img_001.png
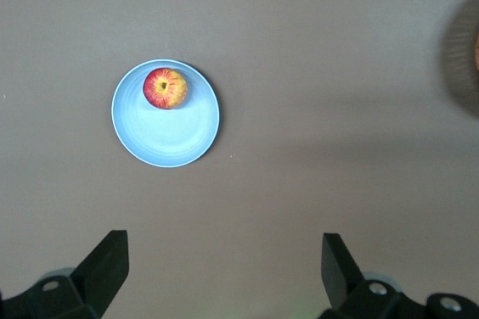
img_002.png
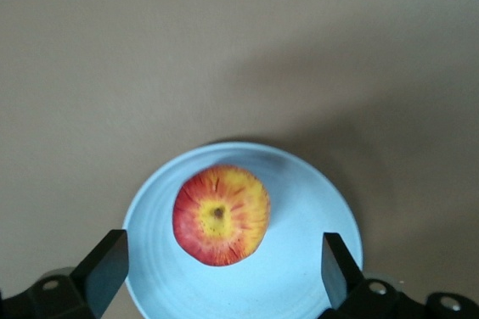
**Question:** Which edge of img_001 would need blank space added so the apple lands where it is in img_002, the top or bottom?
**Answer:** Top

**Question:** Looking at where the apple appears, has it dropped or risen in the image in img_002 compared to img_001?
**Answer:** Dropped

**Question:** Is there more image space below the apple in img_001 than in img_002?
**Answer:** Yes

